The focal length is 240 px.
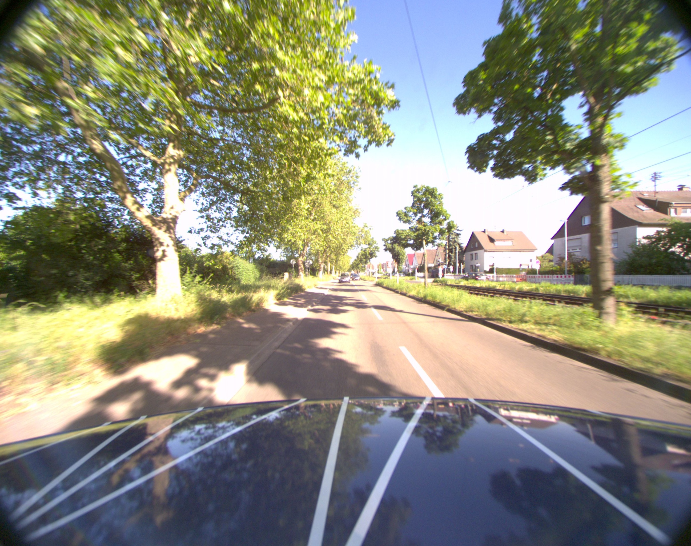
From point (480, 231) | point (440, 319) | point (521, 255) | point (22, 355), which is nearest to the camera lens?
point (22, 355)

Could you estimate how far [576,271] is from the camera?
2857 cm

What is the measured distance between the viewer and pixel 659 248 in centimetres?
2129

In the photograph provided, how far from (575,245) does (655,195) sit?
9.58 meters

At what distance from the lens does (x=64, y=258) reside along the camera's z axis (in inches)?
350

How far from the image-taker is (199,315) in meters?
6.80

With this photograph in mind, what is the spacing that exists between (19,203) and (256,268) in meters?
19.7

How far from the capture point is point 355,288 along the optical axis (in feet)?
86.9

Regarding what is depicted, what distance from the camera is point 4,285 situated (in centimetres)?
827

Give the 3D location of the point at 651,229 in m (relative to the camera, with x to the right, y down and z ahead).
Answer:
(31.94, -4.82, 25.41)

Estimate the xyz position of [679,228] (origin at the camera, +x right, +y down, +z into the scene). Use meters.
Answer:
(28.65, -4.08, 20.89)

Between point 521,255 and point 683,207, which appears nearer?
point 683,207

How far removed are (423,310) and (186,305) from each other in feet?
28.6

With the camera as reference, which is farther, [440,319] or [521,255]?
[521,255]

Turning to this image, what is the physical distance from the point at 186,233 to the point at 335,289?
1665 centimetres

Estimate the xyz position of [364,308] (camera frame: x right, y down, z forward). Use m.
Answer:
(0.82, 1.51, 11.37)

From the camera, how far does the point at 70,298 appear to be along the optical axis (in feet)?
29.8

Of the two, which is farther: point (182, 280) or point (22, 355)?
point (182, 280)

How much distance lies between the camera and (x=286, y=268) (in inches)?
1725

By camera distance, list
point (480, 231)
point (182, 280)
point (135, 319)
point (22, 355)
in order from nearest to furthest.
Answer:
point (22, 355)
point (135, 319)
point (182, 280)
point (480, 231)

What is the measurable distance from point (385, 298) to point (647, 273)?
78.6ft

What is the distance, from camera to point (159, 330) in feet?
17.5

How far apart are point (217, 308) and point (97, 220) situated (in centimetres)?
816
